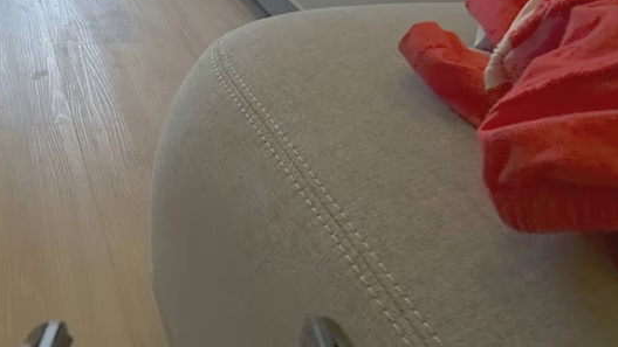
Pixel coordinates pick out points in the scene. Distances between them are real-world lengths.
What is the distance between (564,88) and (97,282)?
547 mm

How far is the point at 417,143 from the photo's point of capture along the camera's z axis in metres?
0.29

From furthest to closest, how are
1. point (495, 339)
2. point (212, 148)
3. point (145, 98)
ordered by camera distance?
point (145, 98)
point (212, 148)
point (495, 339)

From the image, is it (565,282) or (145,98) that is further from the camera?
(145,98)

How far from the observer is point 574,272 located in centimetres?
22.9

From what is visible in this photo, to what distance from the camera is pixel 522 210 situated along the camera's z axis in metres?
0.21

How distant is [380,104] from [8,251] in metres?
0.52

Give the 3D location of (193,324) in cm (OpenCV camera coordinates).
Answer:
(-7.2, 9.7, 36.1)

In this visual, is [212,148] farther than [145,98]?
No

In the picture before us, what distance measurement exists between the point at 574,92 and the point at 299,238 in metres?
0.12

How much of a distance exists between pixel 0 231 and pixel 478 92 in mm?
592

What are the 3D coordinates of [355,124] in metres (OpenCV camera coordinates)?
(0.021, -0.023, 0.298)

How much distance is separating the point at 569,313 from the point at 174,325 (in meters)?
0.26

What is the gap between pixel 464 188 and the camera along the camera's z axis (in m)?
0.26

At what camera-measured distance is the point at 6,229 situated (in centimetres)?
66.5

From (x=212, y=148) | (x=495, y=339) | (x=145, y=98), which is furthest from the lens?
(x=145, y=98)

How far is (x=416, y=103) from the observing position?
1.019 feet

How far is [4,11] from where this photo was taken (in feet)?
3.84

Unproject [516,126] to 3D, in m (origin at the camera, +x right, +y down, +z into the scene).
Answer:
(0.062, -0.013, 0.201)

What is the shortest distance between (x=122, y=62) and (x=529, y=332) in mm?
988

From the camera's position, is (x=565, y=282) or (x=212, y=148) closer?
(x=565, y=282)

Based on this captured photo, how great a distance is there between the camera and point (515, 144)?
0.20 m

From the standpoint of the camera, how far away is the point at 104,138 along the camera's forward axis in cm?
86.0
